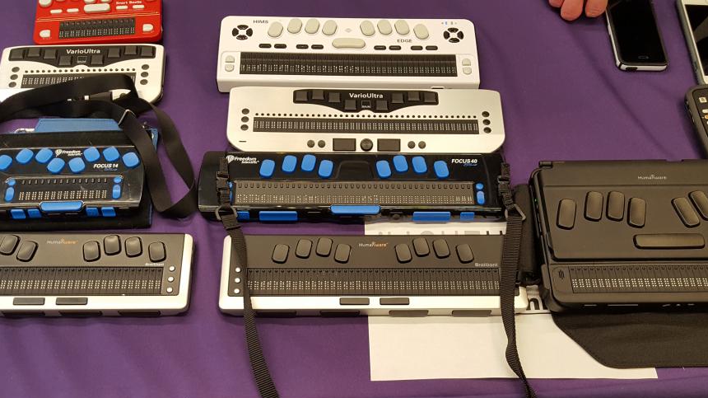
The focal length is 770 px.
Prompt: What's the distance from my viewpoint to the humanware braille display at (369, 274)?
[A] 74 cm [B] 43 cm
Response: A

Prompt: How long is the white paper sheet at (476, 338), as best you can tell?
[A] 44 cm [B] 27 cm
Response: B

Prompt: Can u tell how long the humanware braille display at (369, 274) is
[A] 29 cm [B] 42 cm
Response: A

